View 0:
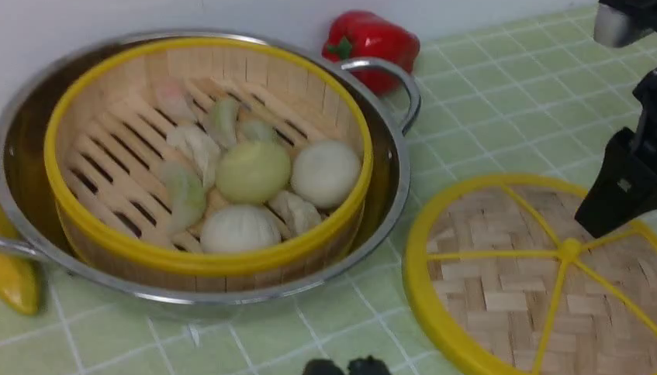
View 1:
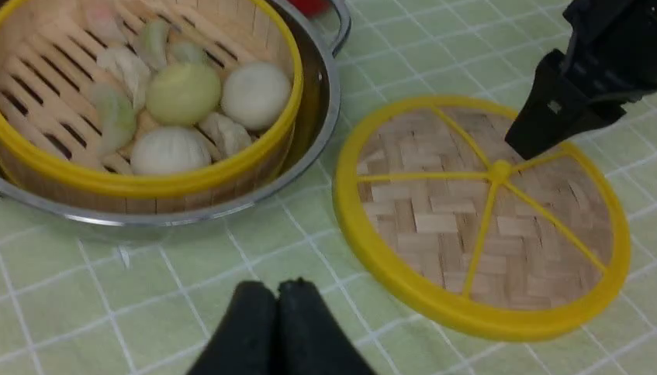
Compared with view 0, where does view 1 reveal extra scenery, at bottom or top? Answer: Bottom
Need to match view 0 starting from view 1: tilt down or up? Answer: Up
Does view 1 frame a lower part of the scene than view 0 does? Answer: Yes
